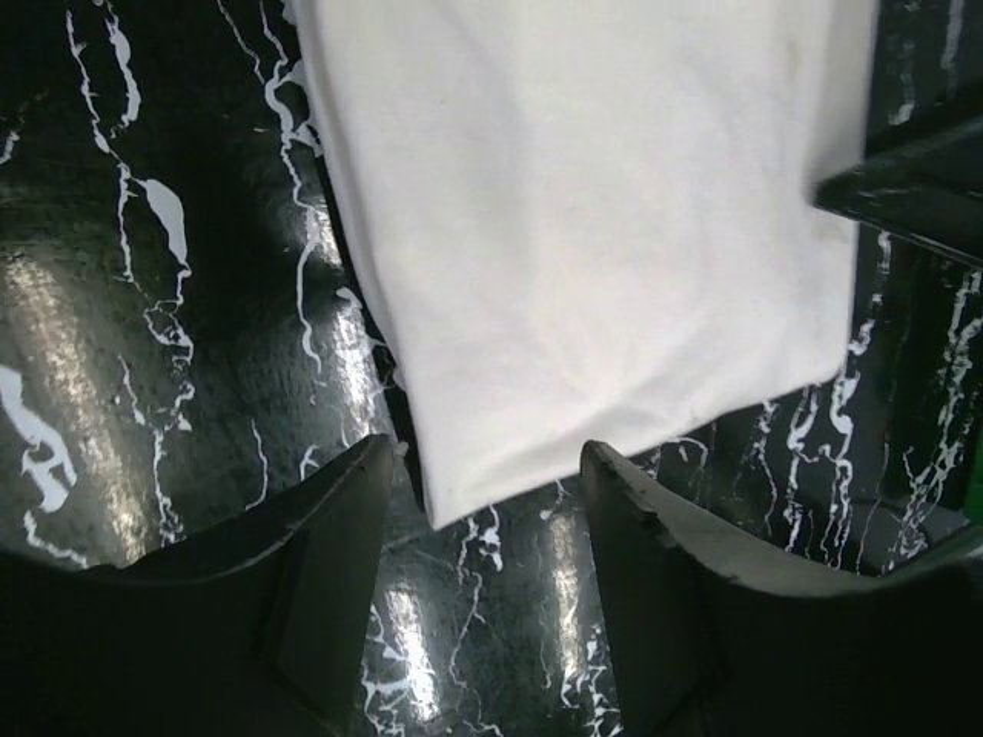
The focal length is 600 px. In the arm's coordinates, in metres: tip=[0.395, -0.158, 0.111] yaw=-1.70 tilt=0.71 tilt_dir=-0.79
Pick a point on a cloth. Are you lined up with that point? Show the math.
Cloth: at (592, 249)
Where the gripper would land if it went straight down: (369, 351)
Error right in the picture ≈ 0.081 m
Error up in the picture ≈ 0.038 m
Picture right, in the arm's axes = (cos(yaw), sin(yaw)) = (cos(-1.70), sin(-1.70)) = (-0.129, -0.992)
Picture up, in the arm's axes = (-sin(yaw), cos(yaw)) = (0.992, -0.129)
Move = error right * picture right + error up * picture up = 0.081 * (-0.129, -0.992) + 0.038 * (0.992, -0.129) = (0.027, -0.085) m
New position = tip + move = (0.395, -0.158) + (0.027, -0.085) = (0.422, -0.243) m
Length of the move = sqrt(0.027^2 + (-0.085)^2) = 0.089 m
Lined up (within 0.02 m)? 0.089 >= 0.02, so no
